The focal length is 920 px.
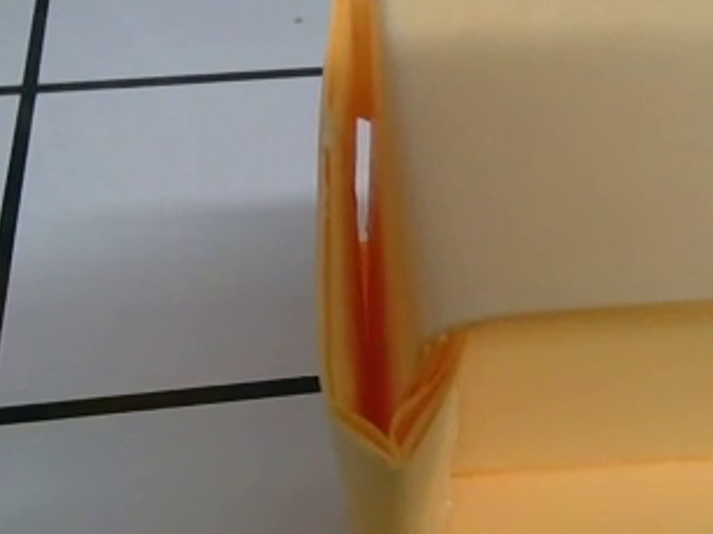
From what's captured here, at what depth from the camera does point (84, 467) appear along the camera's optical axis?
160 millimetres

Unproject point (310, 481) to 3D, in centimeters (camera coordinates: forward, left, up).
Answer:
(16.0, 0.8, -3.7)

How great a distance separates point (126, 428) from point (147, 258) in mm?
42

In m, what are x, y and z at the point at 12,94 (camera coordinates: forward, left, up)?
(0.232, 0.086, 0.043)

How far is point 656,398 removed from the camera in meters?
0.142

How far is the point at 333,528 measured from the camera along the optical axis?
0.154m

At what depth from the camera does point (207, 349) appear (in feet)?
0.587

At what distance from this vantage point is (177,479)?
0.523ft

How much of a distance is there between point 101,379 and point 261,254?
0.142ft

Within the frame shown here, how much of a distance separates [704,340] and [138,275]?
114 millimetres

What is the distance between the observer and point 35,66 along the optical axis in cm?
24.0

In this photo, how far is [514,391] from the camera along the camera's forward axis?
5.44 inches

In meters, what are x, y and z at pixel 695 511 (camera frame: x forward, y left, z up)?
(0.153, -0.057, -0.041)

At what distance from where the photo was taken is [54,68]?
0.240 meters

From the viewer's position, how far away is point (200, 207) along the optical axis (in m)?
0.206
